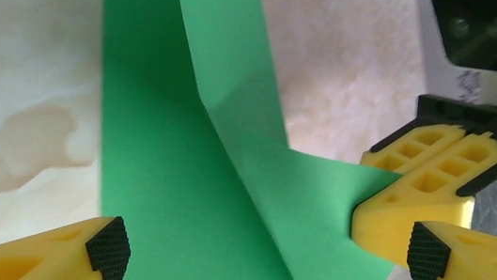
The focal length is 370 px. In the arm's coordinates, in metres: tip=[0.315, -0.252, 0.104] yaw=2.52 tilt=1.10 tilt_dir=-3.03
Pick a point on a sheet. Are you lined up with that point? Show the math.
Sheet: pixel (178, 184)
Going straight down, the gripper lands at: (81, 213)
Gap right in the image ~ 0.047 m
Gap up in the image ~ 0.010 m
Image right, in the arm's axes = (cos(yaw), sin(yaw)) = (cos(2.52), sin(2.52)) = (-0.813, 0.582)
Image up, in the arm's axes = (-sin(yaw), cos(yaw)) = (-0.582, -0.813)
Move = gap right * image right + gap up * image up = 0.047 * (-0.813, 0.582) + 0.010 * (-0.582, -0.813) = (-0.044, 0.019) m
Target = tip + move = (0.315, -0.252) + (-0.044, 0.019) = (0.271, -0.233) m
Length of the move = sqrt((-0.044)**2 + 0.019**2) = 0.048 m
Lined up (within 0.02 m)? 0.048 >= 0.02, so no
